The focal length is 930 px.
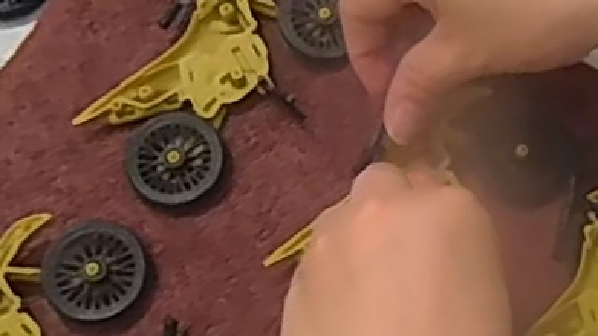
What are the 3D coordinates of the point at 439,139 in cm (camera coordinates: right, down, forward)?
(5.6, -1.1, 36.5)

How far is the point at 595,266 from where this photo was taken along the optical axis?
0.342 metres

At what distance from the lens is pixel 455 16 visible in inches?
12.38

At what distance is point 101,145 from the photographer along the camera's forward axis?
1.270 feet

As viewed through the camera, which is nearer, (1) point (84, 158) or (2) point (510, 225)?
(2) point (510, 225)

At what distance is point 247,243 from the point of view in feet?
1.197

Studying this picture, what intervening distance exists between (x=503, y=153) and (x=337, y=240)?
0.344 ft

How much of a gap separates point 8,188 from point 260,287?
0.108 metres

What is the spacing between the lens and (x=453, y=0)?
31.1 centimetres

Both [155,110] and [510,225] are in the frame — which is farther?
[155,110]

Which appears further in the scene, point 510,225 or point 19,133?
point 19,133

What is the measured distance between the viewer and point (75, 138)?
1.278 ft

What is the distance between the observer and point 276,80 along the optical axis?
38.7cm

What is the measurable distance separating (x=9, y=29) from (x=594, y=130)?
9.78 inches

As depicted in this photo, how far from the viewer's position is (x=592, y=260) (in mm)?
342

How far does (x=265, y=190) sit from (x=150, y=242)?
4.8 centimetres

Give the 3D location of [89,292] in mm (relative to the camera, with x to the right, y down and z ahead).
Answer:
(-77, 46, 356)

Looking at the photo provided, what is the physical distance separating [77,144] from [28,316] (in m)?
0.072

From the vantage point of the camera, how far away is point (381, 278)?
0.273 m

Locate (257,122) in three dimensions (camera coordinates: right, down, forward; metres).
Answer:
(-0.016, -0.018, 0.382)

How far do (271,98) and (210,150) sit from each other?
0.033m
